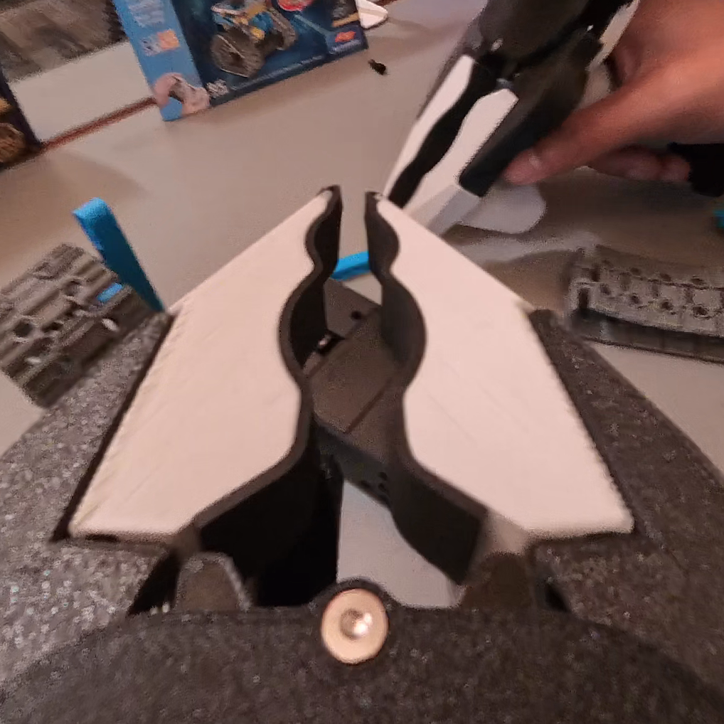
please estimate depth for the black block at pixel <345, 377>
That's 0.210 m.

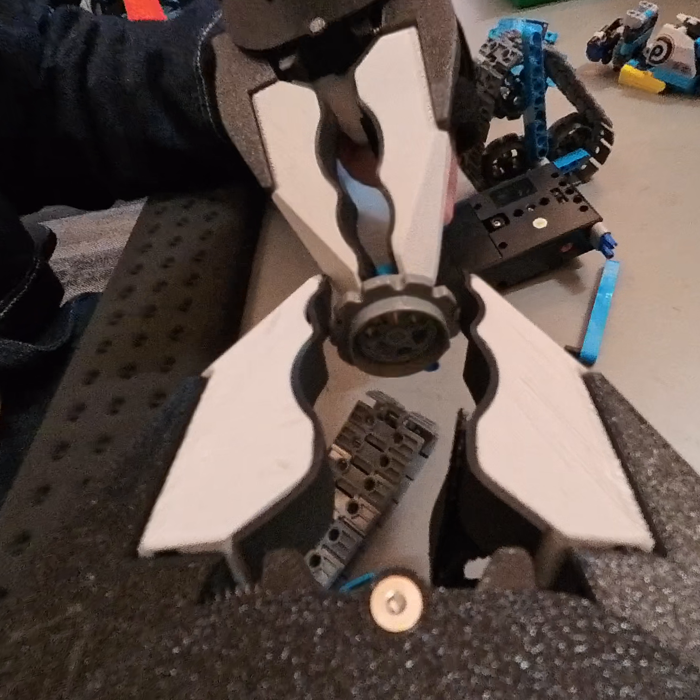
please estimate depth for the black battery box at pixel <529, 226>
That's 0.229 m.

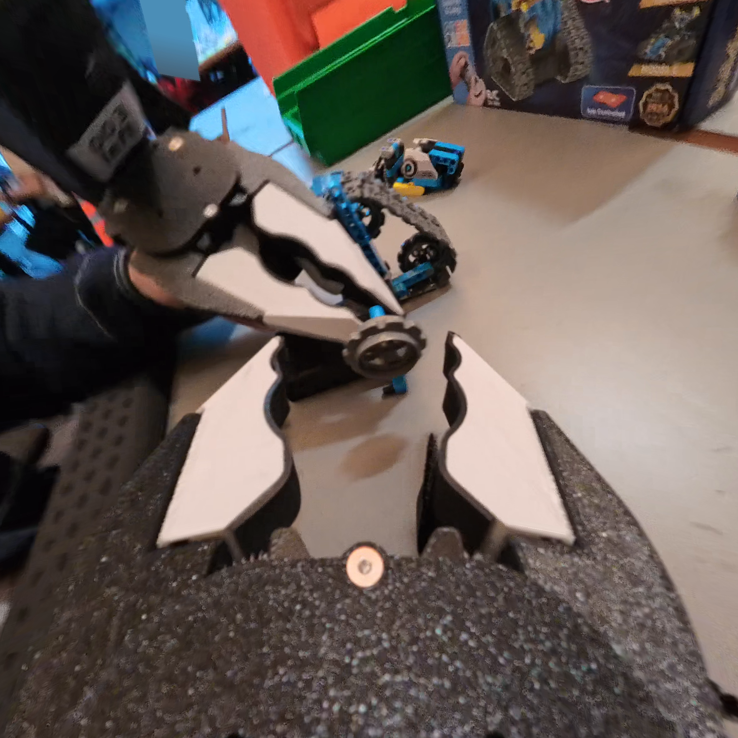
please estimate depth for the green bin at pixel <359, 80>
That's 0.432 m.

